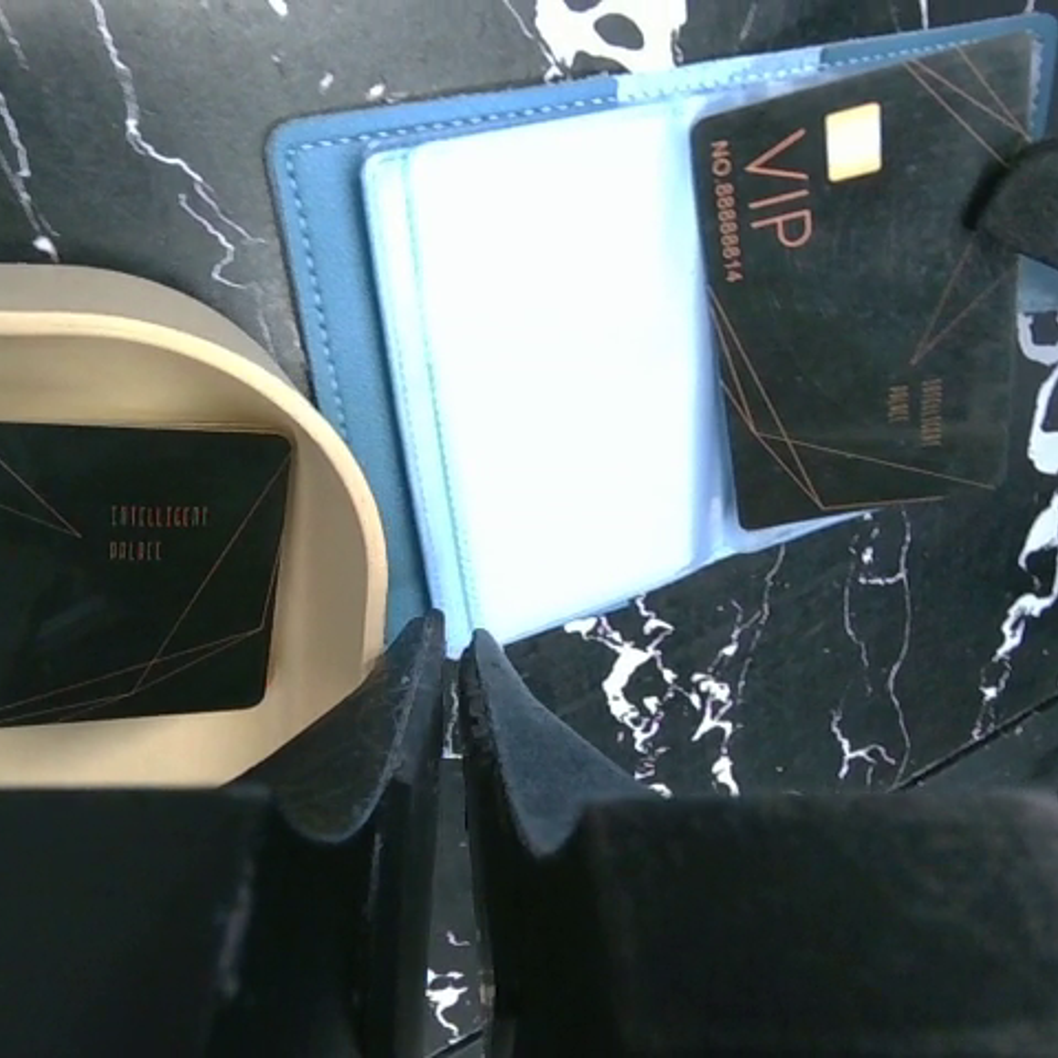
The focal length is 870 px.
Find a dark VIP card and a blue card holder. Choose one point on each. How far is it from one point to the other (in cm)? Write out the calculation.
Dark VIP card: pixel (860, 303), depth ≈ 16.2 cm
Blue card holder: pixel (380, 402), depth ≈ 15.1 cm
Gap across the image ≈ 9.2 cm
Depth gap = 16.2 − 15.1 = 1.1 cm
Total distance = √(gap across the image² + depth gap²) = √(9.2² + 1.1²) = 9.3 cm
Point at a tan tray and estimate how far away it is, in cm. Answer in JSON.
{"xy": [102, 375], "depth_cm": 12.5}
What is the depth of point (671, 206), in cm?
15.4
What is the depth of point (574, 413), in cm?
16.3
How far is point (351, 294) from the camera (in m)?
0.140
